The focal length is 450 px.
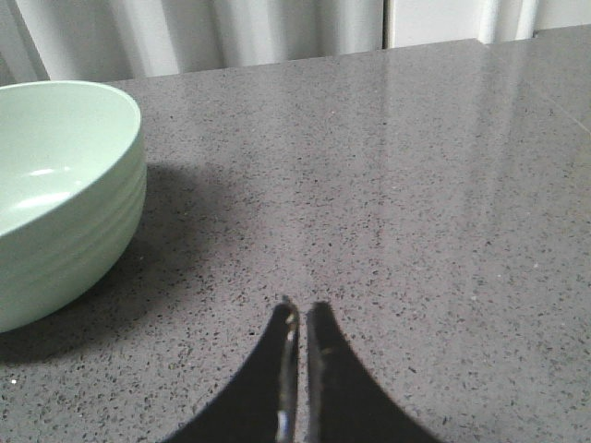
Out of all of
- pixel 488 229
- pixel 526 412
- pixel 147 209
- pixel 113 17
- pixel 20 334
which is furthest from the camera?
pixel 113 17

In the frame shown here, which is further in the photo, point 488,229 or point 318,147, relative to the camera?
point 318,147

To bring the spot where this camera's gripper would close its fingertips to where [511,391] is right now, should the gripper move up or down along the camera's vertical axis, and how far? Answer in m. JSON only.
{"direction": "down", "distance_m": 0.054}

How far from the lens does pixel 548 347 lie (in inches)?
9.19

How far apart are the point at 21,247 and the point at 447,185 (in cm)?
28.1

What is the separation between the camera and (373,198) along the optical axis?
34.4cm

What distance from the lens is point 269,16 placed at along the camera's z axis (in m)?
0.56

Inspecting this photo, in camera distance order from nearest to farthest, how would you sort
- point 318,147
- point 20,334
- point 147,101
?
1. point 20,334
2. point 318,147
3. point 147,101

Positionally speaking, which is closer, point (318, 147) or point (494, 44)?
point (318, 147)

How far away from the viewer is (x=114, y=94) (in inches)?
11.90

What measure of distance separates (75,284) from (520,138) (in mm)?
359

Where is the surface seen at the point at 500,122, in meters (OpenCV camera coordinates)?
(0.186, -0.083, 0.419)

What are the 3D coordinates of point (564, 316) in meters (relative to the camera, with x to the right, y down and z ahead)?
(0.144, 0.057, 0.248)

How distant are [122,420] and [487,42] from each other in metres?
0.58

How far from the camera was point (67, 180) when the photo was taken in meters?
0.35

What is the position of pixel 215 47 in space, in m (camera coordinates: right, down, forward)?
(-0.110, -0.217, 0.599)

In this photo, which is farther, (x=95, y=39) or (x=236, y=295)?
(x=95, y=39)

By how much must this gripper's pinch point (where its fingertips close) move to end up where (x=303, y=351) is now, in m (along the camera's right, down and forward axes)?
(0.000, -0.002, -0.020)

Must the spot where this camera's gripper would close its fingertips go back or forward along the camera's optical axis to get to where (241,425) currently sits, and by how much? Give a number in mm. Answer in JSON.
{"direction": "back", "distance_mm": 51}

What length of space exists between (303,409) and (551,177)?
317 mm

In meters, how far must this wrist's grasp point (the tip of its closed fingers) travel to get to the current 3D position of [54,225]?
0.15

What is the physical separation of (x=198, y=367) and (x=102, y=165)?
0.578ft

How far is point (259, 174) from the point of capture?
0.39 metres

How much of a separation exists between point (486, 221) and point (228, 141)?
243 millimetres

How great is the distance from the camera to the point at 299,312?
0.10 metres

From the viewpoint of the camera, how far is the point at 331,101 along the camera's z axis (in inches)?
19.14

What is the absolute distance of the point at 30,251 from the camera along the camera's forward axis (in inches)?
8.11
